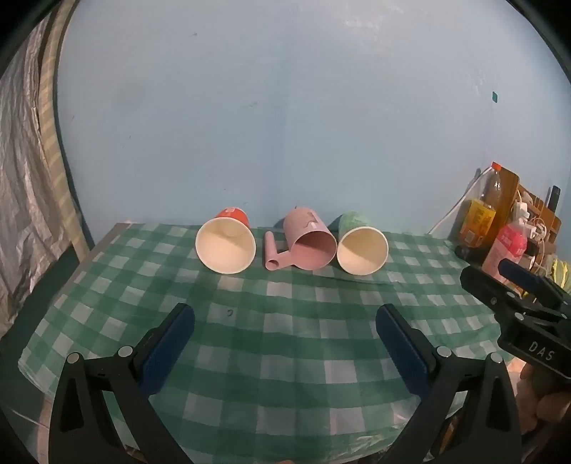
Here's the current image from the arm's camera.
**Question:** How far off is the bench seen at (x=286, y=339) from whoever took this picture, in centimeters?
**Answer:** 23.6 cm

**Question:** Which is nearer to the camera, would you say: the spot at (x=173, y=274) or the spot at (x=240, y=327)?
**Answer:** The spot at (x=240, y=327)

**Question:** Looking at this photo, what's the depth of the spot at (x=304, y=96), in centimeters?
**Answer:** 32.2 cm

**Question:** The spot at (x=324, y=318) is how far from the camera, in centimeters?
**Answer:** 26.9 cm

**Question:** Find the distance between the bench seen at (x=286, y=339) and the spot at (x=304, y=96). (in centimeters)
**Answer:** 37.7 cm

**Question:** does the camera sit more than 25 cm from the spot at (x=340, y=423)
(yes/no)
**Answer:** No

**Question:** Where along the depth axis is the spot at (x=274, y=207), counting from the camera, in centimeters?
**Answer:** 43.3 cm

